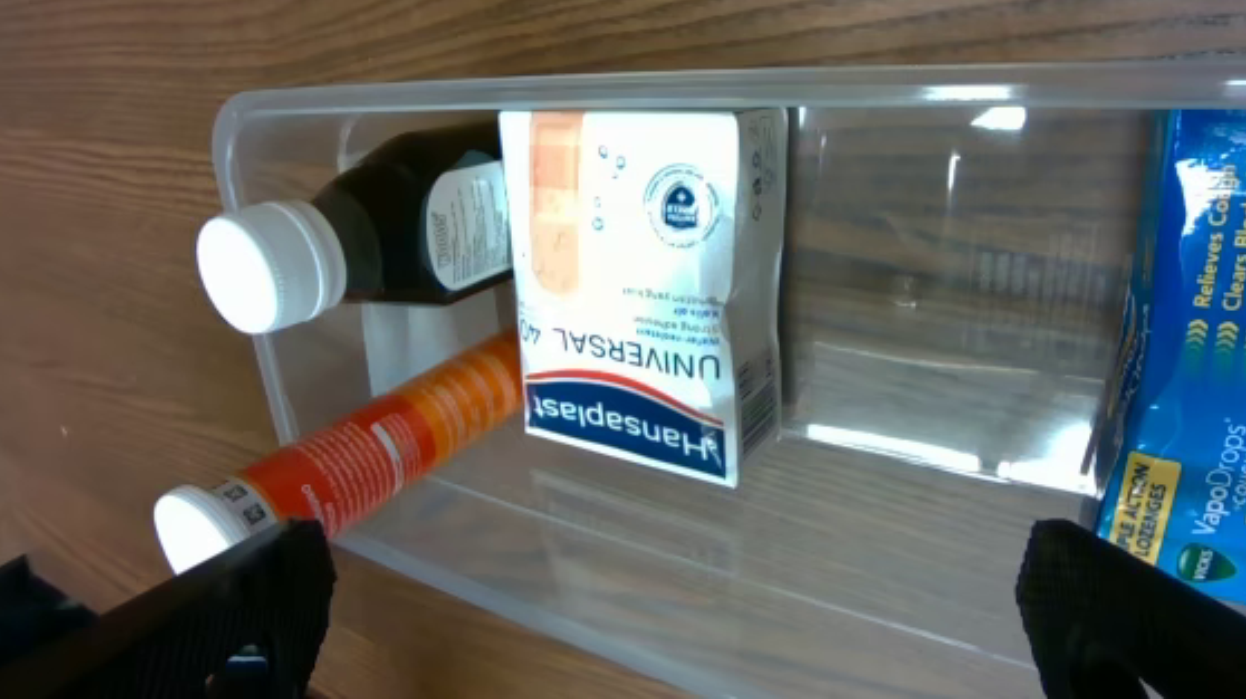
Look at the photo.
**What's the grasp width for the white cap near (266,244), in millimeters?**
34 mm.

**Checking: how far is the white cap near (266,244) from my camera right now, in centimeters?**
16.6 cm.

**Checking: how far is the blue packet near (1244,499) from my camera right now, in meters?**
0.154 m.

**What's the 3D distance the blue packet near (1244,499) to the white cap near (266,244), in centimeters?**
22.4 cm.

